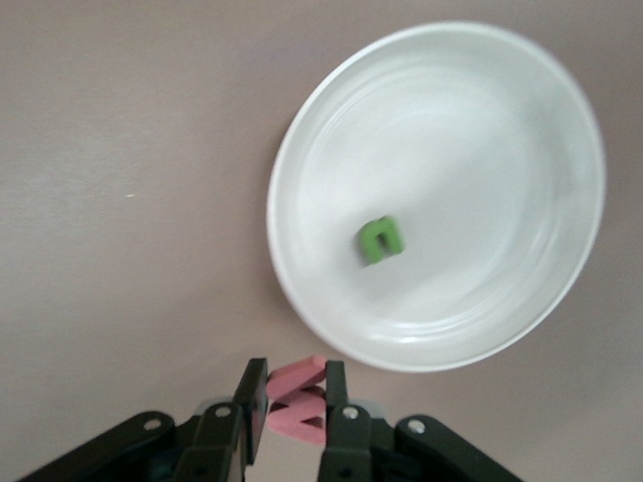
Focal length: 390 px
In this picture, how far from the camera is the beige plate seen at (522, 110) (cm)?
It's about 22.5 cm away.

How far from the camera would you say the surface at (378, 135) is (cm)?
It's roughly 22.4 cm from the lens.

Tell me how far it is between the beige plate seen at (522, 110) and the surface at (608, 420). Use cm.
It comes to 25.7 cm.

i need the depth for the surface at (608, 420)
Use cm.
Somewhere near 30.5 cm.

